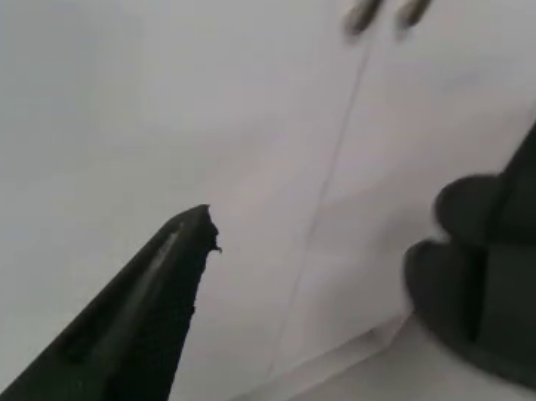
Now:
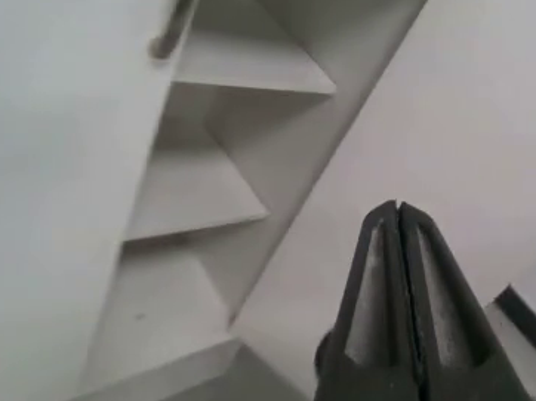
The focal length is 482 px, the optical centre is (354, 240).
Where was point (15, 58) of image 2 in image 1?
[254, 8]
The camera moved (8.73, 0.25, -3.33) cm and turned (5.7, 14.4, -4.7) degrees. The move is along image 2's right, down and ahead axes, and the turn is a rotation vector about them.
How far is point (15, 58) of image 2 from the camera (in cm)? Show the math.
Match in image 1: (254, 8)
Lens distortion: small
Corrected for the turn = (254, 8) rotated by (-5.7, -14.4, 4.7) degrees = (145, 36)
Shift in x = 145 - 15 = 130 px
Pixels from centre = 145 - 354 = -209 px
Depth = (focal length * move right - pixels from centre * move ahead) / shift = (482 * 8.73 - (-209) * (-3.33)) / 130 = (4207.86 - 695.97) / 130 = 3511.89 / 130 = 27.0 cm
